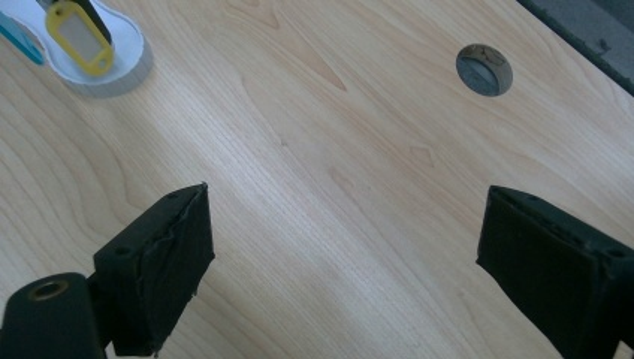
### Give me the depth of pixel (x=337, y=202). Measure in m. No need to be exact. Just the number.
0.21

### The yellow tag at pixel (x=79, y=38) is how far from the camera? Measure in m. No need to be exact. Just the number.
0.18

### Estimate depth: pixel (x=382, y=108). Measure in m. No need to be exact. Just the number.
0.24

